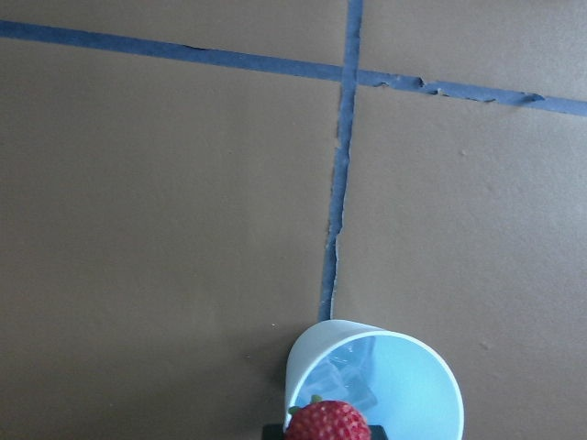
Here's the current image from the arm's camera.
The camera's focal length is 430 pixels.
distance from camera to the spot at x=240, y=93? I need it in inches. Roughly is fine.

10

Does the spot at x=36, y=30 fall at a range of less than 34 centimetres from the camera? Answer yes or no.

Yes.

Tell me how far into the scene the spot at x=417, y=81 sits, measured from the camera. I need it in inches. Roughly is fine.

11

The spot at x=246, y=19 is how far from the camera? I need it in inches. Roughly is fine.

10

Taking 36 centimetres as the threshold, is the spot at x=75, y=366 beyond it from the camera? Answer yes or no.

No.

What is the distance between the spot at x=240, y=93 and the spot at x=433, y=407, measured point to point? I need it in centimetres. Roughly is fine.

20

